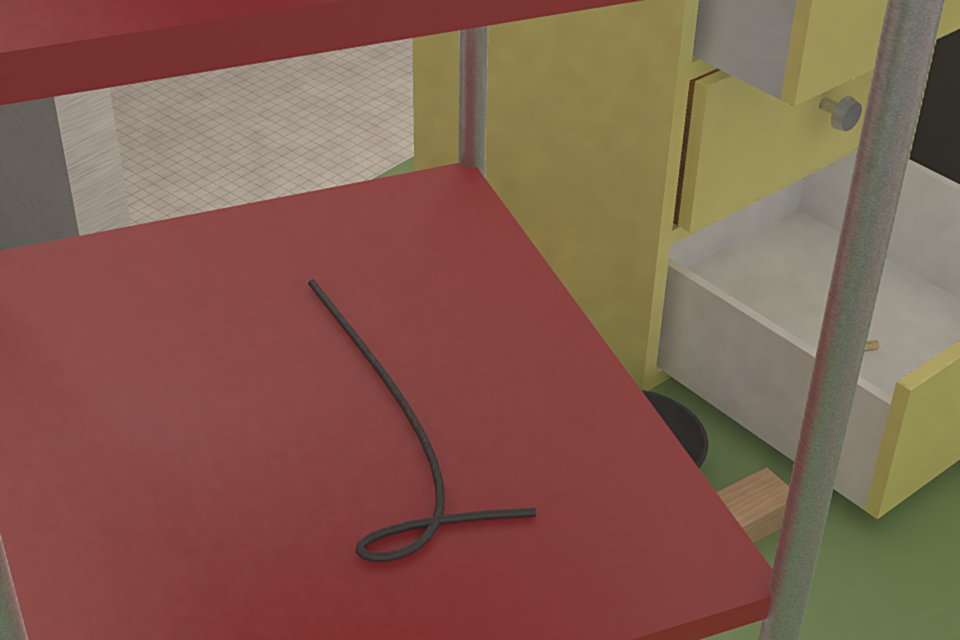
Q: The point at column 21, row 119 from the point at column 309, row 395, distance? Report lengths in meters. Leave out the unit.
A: 1.66
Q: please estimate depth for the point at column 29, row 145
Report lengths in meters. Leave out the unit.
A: 2.23
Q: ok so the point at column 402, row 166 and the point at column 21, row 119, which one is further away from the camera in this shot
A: point at column 21, row 119
